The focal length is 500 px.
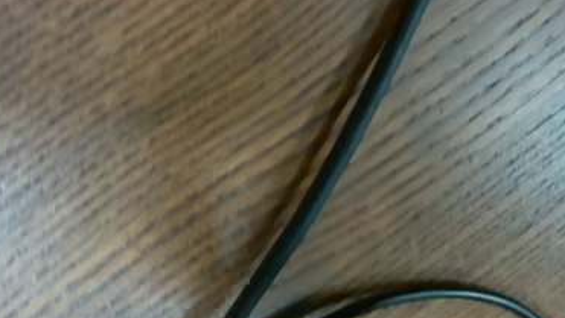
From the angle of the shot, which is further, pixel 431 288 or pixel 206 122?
pixel 431 288

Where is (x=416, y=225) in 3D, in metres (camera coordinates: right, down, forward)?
(0.030, 0.015, 0.108)

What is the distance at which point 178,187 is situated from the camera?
9.7 centimetres

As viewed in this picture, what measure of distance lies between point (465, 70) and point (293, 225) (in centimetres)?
4.8

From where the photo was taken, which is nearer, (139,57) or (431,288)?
(139,57)

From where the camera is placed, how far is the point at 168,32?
3.45 inches

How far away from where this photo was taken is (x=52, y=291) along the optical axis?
99 mm

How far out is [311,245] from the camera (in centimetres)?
10.6

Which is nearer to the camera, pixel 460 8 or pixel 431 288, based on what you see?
pixel 460 8

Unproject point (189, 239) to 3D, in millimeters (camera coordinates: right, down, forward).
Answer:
(-18, 16, 101)

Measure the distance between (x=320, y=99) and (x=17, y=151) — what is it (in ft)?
0.176

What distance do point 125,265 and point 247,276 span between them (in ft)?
0.079

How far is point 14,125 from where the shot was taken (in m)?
0.089

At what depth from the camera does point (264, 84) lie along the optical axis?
3.66 inches

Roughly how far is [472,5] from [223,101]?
5.2cm

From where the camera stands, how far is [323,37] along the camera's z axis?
0.092m

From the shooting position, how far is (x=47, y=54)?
8.6 centimetres

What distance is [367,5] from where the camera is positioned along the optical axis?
9.1 cm

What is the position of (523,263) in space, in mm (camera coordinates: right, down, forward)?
(61, 27, 118)

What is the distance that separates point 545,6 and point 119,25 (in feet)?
0.271
